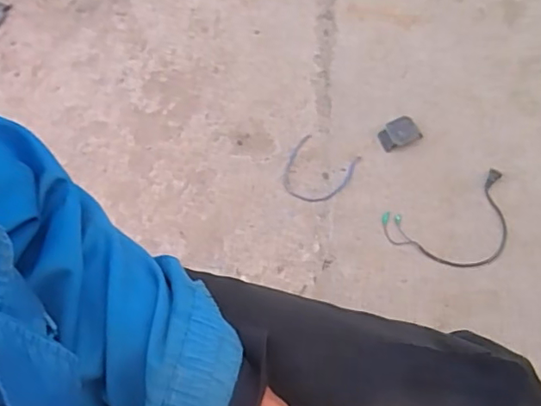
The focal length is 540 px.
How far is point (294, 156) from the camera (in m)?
1.11
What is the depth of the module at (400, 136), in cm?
114.9
